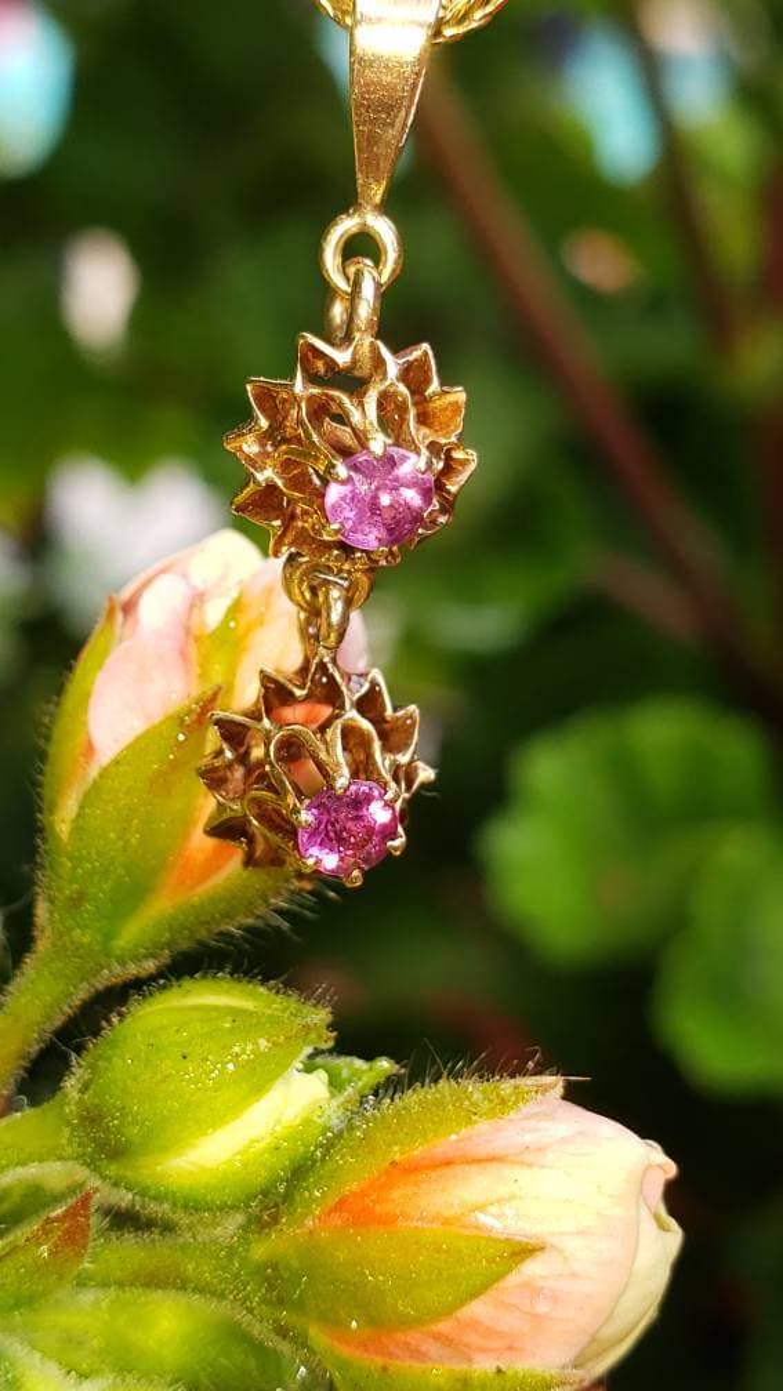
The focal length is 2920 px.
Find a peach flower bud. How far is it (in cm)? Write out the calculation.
Pixel: (151, 772)
Edge pixels: (8, 1064), (225, 530)
Apparent size = sqrt((225 - 8)^2 + (1064 - 530)^2) = 576 px
True size: about 2.2 cm
Depth = focal length * true size / apparent size = 2920 * 2.2 / 576 = 11.2 cm
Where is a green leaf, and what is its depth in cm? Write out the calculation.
Pixel: (620, 825)
Edge pixels: (506, 922), (740, 719)
Apparent size = sqrt((740 - 506)^2 + (922 - 719)^2) = 310 px
True size: about 2.2 cm
Depth = focal length * true size / apparent size = 2920 * 2.2 / 310 = 20.7 cm
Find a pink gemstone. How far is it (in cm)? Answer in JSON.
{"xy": [380, 498], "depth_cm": 10.6}
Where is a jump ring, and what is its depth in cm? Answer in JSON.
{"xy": [356, 228], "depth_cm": 11.1}
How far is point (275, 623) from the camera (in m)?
0.111
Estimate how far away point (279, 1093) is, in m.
0.103
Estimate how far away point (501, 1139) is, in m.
0.101
